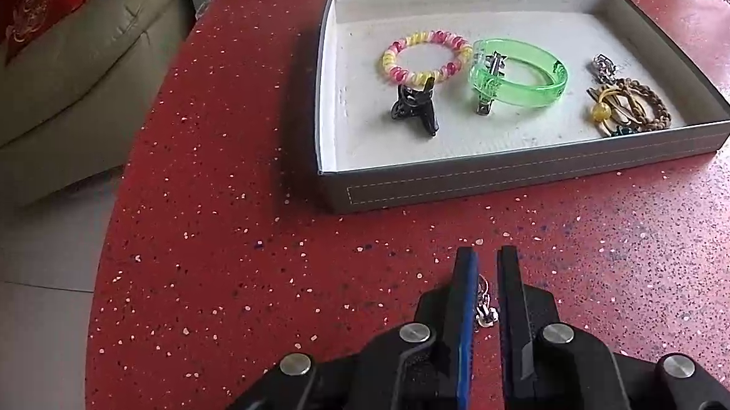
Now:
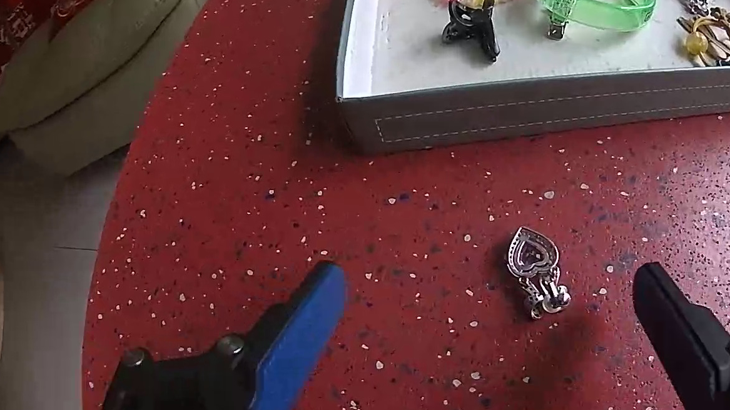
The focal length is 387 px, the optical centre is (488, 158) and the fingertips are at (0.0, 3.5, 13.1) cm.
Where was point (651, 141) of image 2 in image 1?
[559, 197]
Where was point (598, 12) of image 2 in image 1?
[518, 93]
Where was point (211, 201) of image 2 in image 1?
[204, 250]
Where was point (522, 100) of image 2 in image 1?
[456, 172]
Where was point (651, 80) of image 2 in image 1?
[557, 152]
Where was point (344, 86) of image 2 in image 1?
[320, 163]
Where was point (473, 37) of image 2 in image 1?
[417, 115]
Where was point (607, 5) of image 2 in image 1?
[525, 87]
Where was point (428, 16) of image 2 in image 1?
[378, 92]
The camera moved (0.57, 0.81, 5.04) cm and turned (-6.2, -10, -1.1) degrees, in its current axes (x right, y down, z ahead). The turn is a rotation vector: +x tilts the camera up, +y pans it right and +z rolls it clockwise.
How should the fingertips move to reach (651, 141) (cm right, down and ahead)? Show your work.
Same point in image 1: (559, 197)
Lens distortion: too large to triangulate
Depth ≈ 17.0 cm
Right of the camera ≈ 7.6 cm
Down from the camera ≈ -0.8 cm
From the fingertips = (right, down, depth) − fingertips = (7.6, -0.8, 17.0) − (0.0, 3.5, 13.1) = (7.6, -4.3, 3.9) cm
Between the fingers? no
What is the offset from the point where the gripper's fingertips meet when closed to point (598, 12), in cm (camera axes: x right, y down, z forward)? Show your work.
Same point in image 1: (518, 93)
Lens distortion: too large to triangulate
Depth ≈ 18.5 cm
Right of the camera ≈ 5.7 cm
Down from the camera ≈ -7.6 cm
From the fingertips = (right, down, depth) − fingertips = (5.7, -7.6, 18.5) − (0.0, 3.5, 13.1) = (5.7, -11.1, 5.4) cm
Between the fingers? no
